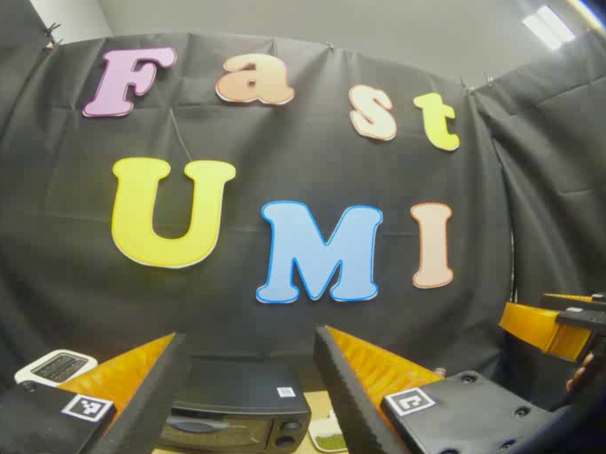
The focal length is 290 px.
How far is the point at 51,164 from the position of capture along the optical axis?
564mm

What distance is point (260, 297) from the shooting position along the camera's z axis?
27.53 inches

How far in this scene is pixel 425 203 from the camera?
0.875 meters

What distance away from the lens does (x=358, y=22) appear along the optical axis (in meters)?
1.635

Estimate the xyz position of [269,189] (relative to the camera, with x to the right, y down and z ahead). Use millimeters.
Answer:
(-88, -115, 752)

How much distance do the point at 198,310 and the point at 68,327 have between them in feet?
1.370

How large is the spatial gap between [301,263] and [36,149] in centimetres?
91.1

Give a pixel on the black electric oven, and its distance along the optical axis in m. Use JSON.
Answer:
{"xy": [237, 413], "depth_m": 0.362}

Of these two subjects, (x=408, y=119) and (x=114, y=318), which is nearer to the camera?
(x=114, y=318)

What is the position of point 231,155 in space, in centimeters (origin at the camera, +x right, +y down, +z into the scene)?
(-19.4, -22.5, 73.4)

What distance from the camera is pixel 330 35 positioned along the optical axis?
5.919 ft

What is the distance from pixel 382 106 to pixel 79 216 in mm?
1055

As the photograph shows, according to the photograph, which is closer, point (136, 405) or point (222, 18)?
point (136, 405)

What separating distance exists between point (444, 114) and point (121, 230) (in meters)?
1.246

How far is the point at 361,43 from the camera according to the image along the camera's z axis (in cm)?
185.4

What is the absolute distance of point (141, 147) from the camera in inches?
26.15

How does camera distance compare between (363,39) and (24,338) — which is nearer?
(24,338)

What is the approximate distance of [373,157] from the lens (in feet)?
2.791
